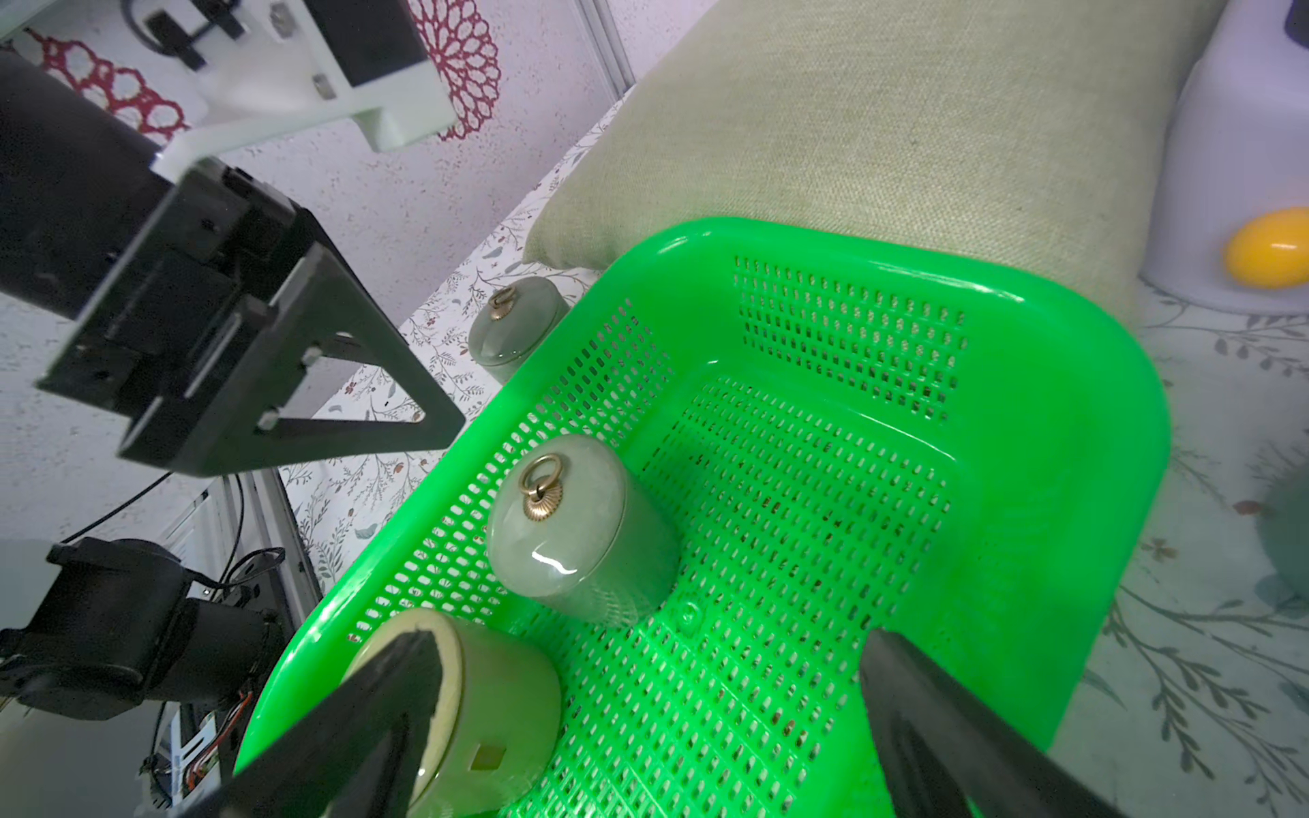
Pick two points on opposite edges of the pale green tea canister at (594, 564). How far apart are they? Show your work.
Physical span ~ 10.7 cm
Edge pixels: (517, 465), (638, 621)
Span in pixels = sqrt((638 - 517)**2 + (621 - 465)**2) = 197 px
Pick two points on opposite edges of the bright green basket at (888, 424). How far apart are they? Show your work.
Physical span ~ 29.1 cm
Edge pixels: (429, 476), (1107, 608)
Span in pixels = sqrt((1107 - 429)**2 + (608 - 476)**2) = 691 px
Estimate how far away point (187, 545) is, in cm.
52.4
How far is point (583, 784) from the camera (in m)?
0.24
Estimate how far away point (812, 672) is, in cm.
22.7
